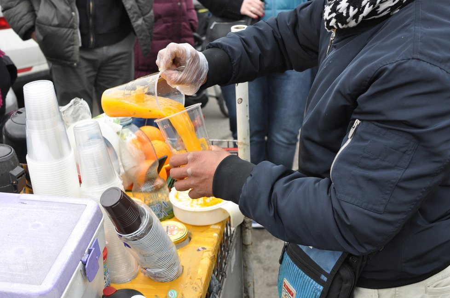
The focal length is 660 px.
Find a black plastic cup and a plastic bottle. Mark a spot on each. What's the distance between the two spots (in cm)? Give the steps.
Black plastic cup: pixel (121, 210), depth ≈ 98.2 cm
Plastic bottle: pixel (143, 170), depth ≈ 127.3 cm
Gap across the image ≈ 5.0 cm
Depth gap = 127.3 − 98.2 = 29.1 cm
Distance = √(gap across the image² + depth gap²) = √(5.0² + 29.1²) = 29.5 cm
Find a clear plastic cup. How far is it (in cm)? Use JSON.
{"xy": [142, 98], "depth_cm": 119.6}
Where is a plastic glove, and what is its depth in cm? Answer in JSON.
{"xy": [186, 60], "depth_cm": 120.3}
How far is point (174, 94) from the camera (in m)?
1.273
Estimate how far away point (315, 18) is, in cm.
124.3
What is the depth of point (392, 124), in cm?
90.6
